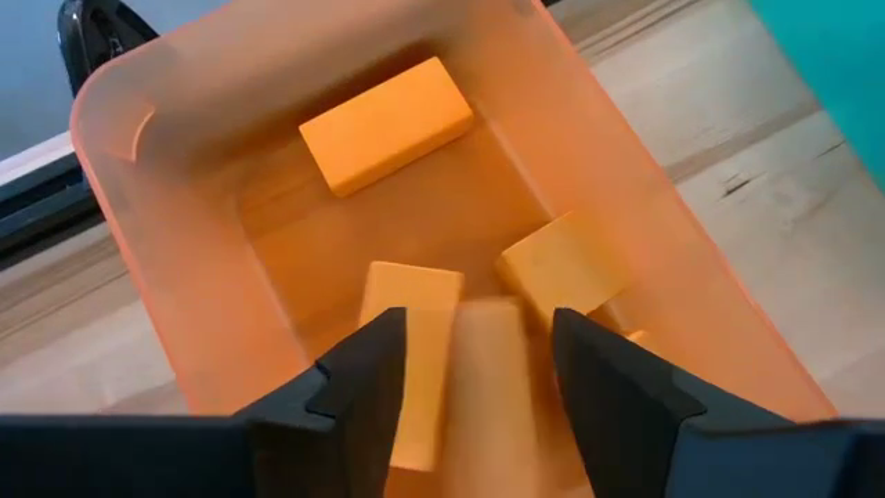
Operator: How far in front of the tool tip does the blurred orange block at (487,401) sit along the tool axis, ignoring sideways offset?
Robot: about 0.4 in
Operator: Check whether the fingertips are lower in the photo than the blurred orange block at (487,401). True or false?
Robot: false
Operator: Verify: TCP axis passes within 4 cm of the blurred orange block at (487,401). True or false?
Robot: true
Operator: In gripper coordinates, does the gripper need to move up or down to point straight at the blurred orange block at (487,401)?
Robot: down
